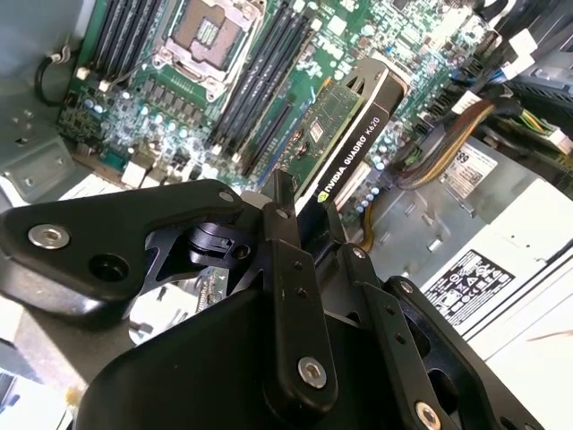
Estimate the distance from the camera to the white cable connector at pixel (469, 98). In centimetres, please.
30 cm
